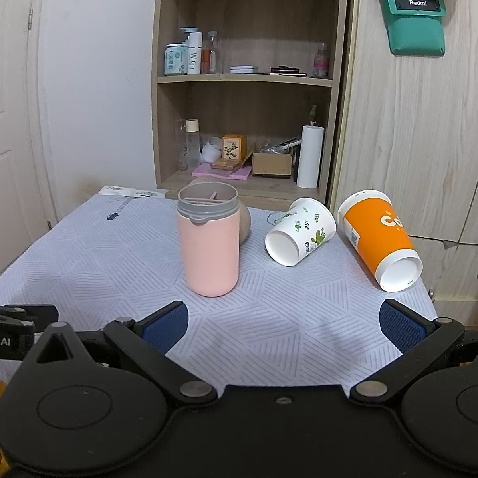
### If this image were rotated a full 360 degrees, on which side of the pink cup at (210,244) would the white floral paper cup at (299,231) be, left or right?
Right

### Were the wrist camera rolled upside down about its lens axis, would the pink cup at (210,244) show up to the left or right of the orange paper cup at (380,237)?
Right

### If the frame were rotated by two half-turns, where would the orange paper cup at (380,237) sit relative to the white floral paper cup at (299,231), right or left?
Right

